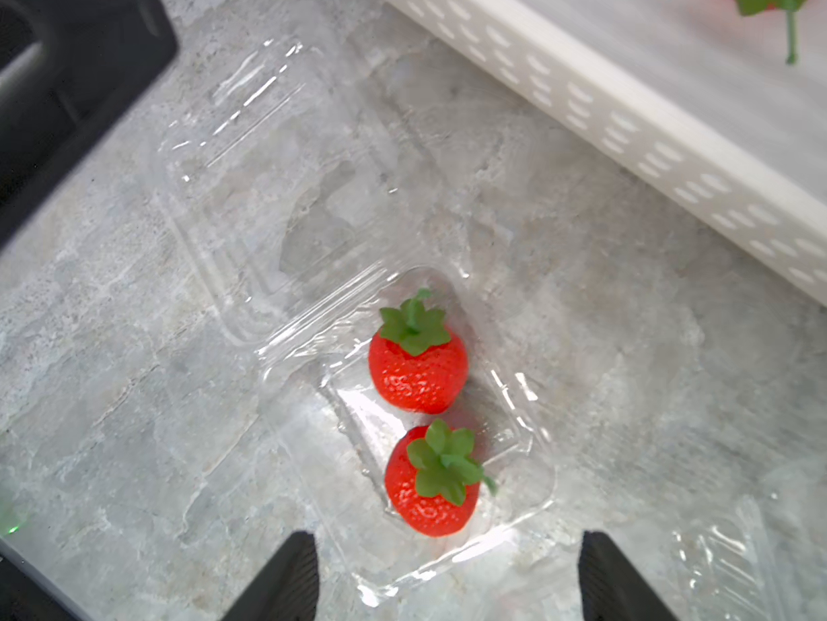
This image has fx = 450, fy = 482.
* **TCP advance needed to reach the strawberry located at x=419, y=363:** 85 mm.
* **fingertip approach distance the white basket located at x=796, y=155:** 114 mm.
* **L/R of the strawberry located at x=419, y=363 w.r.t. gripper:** Left.
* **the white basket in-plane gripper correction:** Right by 128 mm / up by 56 mm.
